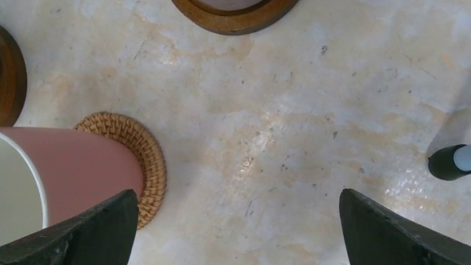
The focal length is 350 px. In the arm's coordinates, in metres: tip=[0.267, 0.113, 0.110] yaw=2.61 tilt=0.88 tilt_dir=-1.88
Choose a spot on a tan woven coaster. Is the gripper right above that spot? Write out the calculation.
Tan woven coaster: pixel (140, 154)
Spot straight below the gripper: (277, 175)
Error right in the image ≈ -0.104 m
Error up in the image ≈ 0.014 m
Image right, in the arm's axes = (cos(yaw), sin(yaw)) = (cos(2.61), sin(2.61)) = (-0.862, 0.507)
Image up, in the arm's axes = (-sin(yaw), cos(yaw)) = (-0.507, -0.862)
Move = error right × image right + error up × image up = -0.104 × (-0.862, 0.507) + 0.014 × (-0.507, -0.862) = (0.083, -0.065) m
New position = tip + move = (0.267, 0.113) + (0.083, -0.065) = (0.350, 0.048) m
Length of the move = √(0.083² + (-0.065)²) = 0.105 m
Lined up (within 0.02 m)? 0.105 ≥ 0.02, so no
